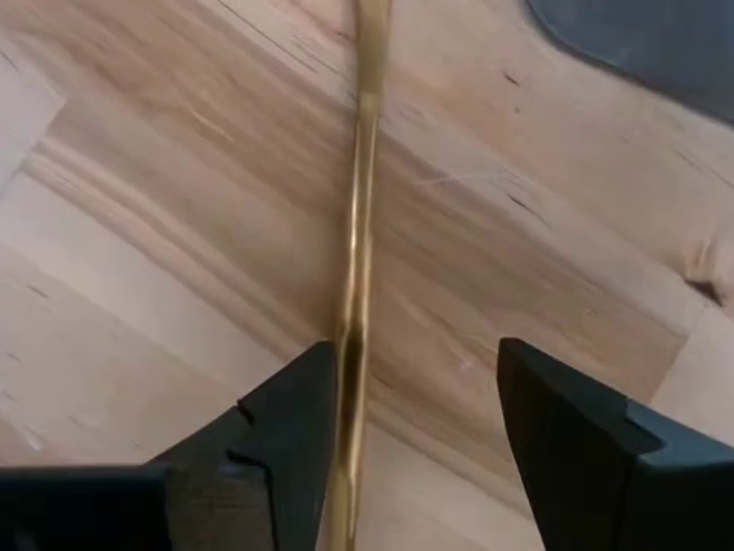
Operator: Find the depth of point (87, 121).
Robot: Approx. 12.5 cm.
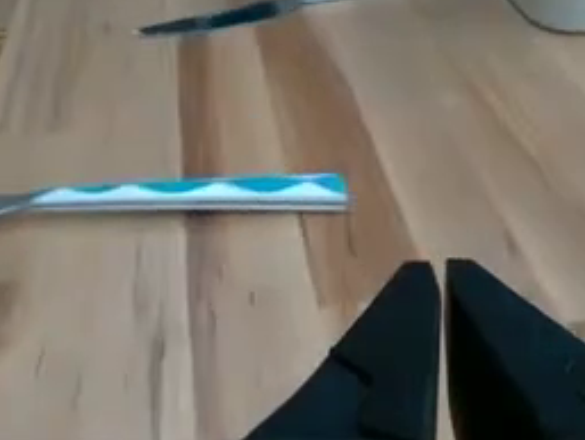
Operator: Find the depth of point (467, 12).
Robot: Approx. 47.1 cm.
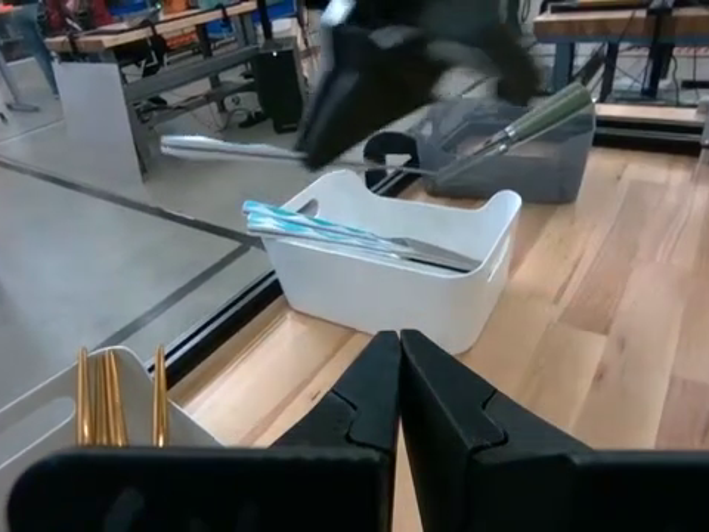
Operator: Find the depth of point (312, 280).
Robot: Approx. 39.4 cm.
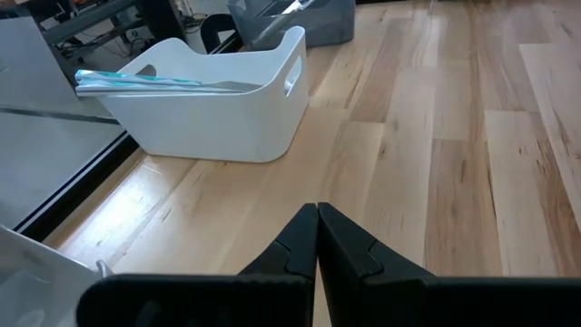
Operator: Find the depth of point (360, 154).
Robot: Approx. 27.0 cm.
